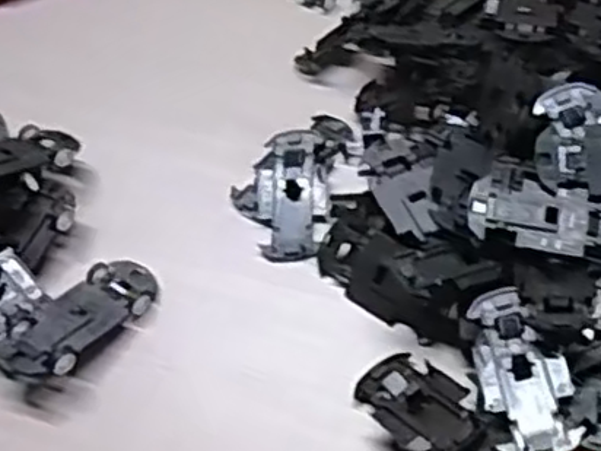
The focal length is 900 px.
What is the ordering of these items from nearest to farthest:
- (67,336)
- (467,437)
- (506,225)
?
1. (467,437)
2. (506,225)
3. (67,336)

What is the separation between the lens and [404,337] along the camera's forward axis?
0.368 meters

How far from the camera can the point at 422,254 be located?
0.355 metres

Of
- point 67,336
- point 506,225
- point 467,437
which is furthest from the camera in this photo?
point 67,336

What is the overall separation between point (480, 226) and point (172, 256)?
14.3cm

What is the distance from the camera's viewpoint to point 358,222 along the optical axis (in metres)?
0.390

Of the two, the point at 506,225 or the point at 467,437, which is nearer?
the point at 467,437

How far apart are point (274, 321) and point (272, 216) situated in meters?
0.053

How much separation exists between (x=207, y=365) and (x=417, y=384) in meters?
0.089

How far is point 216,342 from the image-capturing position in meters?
0.383

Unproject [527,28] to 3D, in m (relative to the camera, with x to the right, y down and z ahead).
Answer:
(0.109, -0.094, 0.420)

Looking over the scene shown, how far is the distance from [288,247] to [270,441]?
88 millimetres

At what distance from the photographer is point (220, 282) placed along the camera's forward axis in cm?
40.0

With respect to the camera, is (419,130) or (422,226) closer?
(422,226)

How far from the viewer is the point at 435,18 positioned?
0.464 meters

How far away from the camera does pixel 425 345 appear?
0.364 metres

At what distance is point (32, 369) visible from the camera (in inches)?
14.87

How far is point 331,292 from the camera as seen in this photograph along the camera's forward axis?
0.387m

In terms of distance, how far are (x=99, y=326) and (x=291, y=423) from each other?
93 millimetres

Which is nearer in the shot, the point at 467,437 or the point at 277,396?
the point at 467,437

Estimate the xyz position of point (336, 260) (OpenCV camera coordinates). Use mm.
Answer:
(16, 15, 390)

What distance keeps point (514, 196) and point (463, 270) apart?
0.117ft

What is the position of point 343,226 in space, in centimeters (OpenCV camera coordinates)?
(1.9, 0.1, 39.1)
